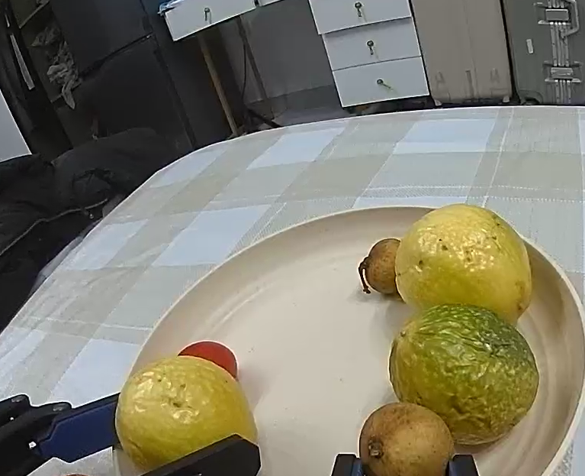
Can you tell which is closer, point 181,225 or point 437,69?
point 181,225

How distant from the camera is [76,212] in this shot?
88.0cm

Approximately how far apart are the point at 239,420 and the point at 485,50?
6.465 feet

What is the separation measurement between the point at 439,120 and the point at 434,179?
5.16 inches

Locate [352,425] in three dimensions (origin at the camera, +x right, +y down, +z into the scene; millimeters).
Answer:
(23, 74, 174)

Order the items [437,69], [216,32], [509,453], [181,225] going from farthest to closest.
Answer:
[216,32], [437,69], [181,225], [509,453]

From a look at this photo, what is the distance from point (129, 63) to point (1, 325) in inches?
81.41

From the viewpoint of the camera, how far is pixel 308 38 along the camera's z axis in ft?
8.488

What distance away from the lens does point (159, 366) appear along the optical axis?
17.0cm

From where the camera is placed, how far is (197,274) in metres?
0.328

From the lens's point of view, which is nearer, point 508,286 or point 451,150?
point 508,286

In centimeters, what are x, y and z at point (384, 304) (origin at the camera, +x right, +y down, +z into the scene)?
(4.5, 3.3, 22.7)

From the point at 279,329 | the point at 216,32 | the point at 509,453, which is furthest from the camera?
the point at 216,32

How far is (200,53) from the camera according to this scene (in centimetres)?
250.5

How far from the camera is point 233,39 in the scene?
2.727m

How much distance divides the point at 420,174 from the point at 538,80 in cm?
172.7

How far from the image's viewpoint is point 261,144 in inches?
20.77

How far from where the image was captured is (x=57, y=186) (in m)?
0.881

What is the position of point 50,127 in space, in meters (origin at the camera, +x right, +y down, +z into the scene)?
(-1.722, -0.860, 2.947)

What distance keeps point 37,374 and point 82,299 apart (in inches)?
3.23

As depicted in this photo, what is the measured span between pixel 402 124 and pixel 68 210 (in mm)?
696

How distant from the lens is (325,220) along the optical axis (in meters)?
0.276
